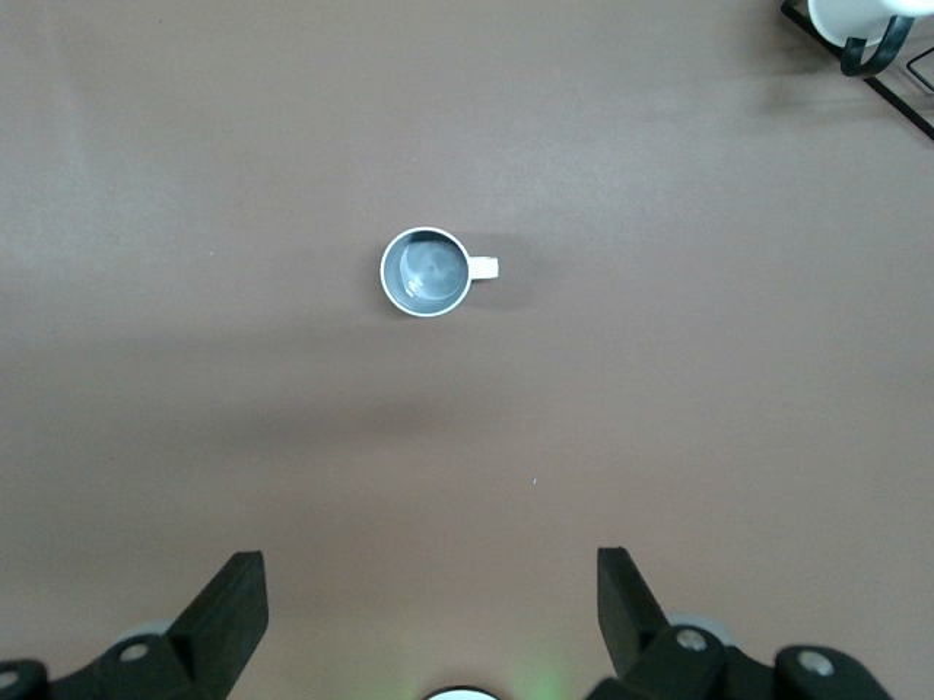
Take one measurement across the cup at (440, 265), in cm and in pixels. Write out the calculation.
True span ≈ 9.3 cm
Edge pixels: (414, 315), (455, 238)
Span in pixels = √((455 - 414)² + (315 - 238)²) = 87 px
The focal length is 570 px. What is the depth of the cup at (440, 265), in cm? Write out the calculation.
Depth = focal length × true span / span in pixels = 570 × 9.3 / 87 = 60.9 cm
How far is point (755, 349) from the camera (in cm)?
61.5
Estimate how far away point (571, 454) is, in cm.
64.6
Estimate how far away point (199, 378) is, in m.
0.64
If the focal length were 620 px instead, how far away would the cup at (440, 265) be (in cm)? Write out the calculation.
Depth = focal length × true span / span in pixels = 620 × 9.3 / 87 = 66.3 cm
